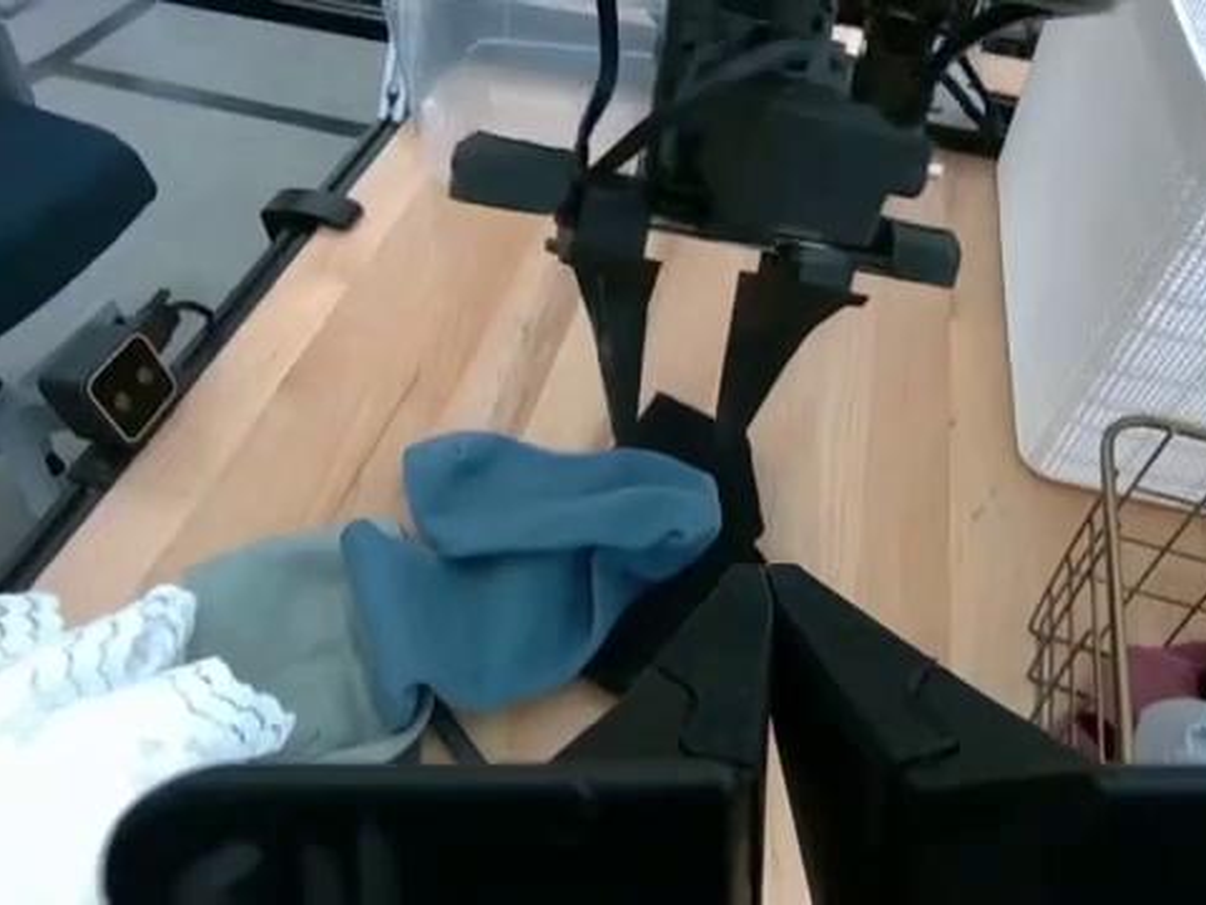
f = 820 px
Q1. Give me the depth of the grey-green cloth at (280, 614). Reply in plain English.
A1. The camera is 335 millimetres from the grey-green cloth at (280, 614).

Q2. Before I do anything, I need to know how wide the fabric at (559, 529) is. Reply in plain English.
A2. Something like 158 millimetres.

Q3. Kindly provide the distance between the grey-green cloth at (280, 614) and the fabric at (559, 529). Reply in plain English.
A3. roughly 120 millimetres

